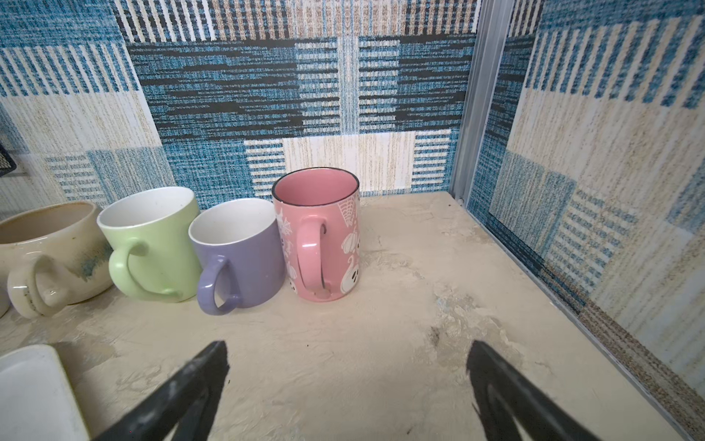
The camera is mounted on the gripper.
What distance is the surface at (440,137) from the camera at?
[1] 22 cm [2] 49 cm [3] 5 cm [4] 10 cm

2

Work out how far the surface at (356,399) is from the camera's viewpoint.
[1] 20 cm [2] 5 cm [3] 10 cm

1

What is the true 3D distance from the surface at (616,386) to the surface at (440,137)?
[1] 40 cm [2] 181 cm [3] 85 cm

1

